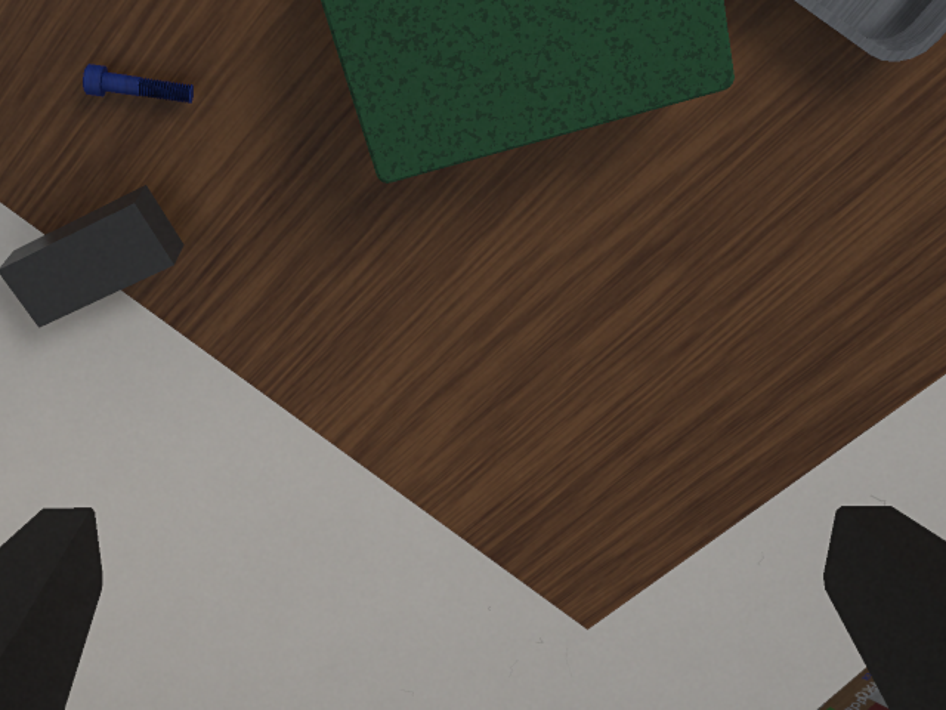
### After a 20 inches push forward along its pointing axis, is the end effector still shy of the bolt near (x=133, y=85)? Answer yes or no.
No

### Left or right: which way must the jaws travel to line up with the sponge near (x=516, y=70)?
My answer: right.

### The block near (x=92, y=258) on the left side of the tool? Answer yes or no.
Yes

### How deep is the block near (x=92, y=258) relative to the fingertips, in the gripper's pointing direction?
Around 22.7 centimeters forward.

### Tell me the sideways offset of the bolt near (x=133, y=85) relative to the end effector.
8.3 centimeters left or so.

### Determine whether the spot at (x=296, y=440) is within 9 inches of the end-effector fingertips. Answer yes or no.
No

